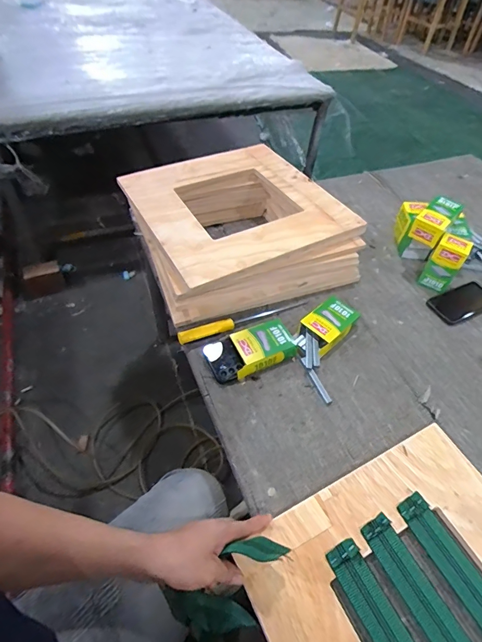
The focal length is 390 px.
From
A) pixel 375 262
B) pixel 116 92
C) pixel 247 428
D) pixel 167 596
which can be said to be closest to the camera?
pixel 167 596

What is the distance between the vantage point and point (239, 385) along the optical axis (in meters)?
0.721

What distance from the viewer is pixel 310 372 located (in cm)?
73.6

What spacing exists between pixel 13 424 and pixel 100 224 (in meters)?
0.798

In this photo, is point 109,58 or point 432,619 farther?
point 109,58

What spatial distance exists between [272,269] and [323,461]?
37.6 centimetres

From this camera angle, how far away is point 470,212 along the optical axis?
116.7 centimetres

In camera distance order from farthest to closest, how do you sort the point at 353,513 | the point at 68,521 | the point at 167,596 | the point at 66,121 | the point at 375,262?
the point at 66,121
the point at 375,262
the point at 353,513
the point at 167,596
the point at 68,521

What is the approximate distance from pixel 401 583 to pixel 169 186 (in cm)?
85.6

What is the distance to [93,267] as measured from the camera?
1.623 m

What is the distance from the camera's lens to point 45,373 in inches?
50.65

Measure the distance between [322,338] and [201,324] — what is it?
0.239 meters

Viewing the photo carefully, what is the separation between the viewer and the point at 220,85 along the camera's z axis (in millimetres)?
1381

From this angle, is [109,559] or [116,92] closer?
[109,559]

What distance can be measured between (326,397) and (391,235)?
564mm

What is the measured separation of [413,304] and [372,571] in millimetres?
557

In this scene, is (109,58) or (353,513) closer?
(353,513)

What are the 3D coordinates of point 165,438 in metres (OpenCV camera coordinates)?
(-0.225, 0.353, 1.180)

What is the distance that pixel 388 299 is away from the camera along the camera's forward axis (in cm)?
89.3

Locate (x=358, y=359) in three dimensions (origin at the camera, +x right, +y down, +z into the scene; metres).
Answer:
(0.232, 0.075, 0.775)

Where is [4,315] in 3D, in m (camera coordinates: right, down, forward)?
(-0.876, -0.022, 1.462)

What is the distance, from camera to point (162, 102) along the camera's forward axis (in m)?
1.238

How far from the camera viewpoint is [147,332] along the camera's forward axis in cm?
142.5
